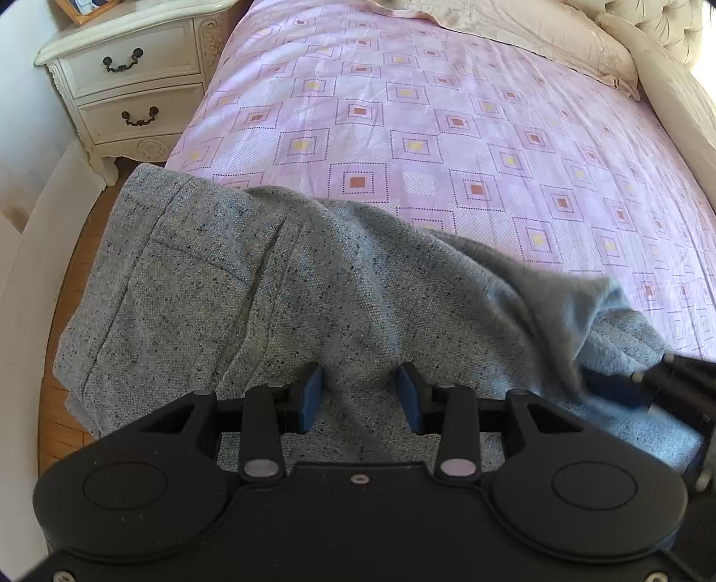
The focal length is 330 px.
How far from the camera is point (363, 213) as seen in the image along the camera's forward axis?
0.154 metres

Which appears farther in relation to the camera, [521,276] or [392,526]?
[521,276]

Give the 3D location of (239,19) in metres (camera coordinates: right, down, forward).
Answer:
(-0.242, -0.532, 0.464)

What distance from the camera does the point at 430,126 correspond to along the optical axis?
0.801 feet

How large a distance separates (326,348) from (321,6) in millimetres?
505

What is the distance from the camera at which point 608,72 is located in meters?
0.449

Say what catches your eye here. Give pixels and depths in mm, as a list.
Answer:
- pink patterned bed (447, 134): 243 mm
- cream nightstand (130, 90): 519 mm

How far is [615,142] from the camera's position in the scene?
314mm

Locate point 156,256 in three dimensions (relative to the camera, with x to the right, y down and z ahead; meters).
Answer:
(-0.101, -0.017, 0.143)

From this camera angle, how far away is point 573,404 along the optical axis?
0.132 m

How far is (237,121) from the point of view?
0.744ft

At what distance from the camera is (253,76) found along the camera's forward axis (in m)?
0.254

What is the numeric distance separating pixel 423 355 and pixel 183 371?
0.102 metres

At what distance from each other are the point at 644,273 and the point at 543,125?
0.179 metres

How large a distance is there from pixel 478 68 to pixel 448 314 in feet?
1.126

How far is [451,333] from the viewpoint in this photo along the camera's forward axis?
0.450 feet

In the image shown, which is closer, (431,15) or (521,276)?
(521,276)

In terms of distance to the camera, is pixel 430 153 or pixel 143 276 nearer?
pixel 143 276
